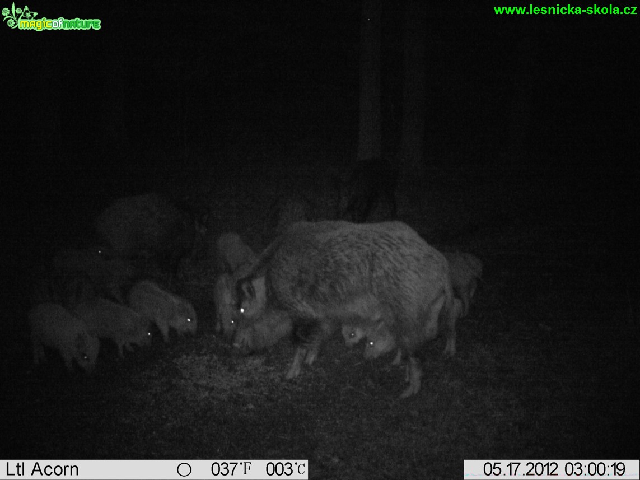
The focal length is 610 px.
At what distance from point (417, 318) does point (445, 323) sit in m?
0.51

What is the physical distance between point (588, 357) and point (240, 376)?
3279 millimetres

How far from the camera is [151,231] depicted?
28.5 feet

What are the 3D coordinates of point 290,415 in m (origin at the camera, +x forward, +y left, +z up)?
(4.78, 0.23, -1.39)

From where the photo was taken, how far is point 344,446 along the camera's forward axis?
4.35 metres

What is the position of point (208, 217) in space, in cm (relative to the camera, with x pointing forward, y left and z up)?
(961, 177, 36)

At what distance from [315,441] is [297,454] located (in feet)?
0.65

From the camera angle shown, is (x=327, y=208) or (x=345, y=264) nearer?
(x=345, y=264)

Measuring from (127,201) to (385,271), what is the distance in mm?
5544

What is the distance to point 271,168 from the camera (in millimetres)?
16734

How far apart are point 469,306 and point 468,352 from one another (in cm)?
114

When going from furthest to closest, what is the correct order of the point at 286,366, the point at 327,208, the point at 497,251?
the point at 327,208
the point at 497,251
the point at 286,366

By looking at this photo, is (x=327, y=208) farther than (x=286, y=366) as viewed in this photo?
Yes

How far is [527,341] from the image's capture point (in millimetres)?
6148

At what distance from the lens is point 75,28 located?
50.4 feet

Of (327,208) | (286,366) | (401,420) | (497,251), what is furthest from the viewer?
(327,208)

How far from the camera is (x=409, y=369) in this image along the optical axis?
17.1 ft

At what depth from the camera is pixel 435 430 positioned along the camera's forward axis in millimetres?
4543

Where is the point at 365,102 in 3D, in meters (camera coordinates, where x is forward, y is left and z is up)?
(12.82, -0.97, 2.90)

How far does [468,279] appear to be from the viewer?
21.9 ft

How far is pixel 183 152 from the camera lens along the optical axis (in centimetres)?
1925

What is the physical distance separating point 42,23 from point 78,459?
31.7 ft

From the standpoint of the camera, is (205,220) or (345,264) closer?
(345,264)
